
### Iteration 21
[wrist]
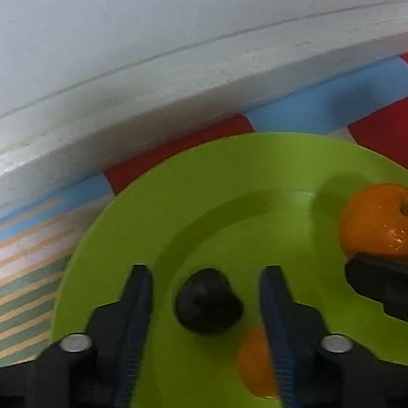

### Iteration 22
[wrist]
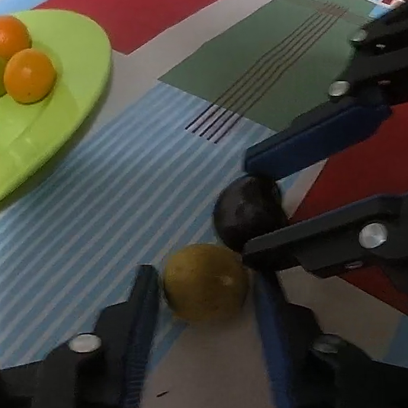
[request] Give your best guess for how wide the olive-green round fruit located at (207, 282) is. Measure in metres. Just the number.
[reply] 0.03
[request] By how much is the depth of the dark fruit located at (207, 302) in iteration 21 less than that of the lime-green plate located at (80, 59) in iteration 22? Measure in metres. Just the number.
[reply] 0.06
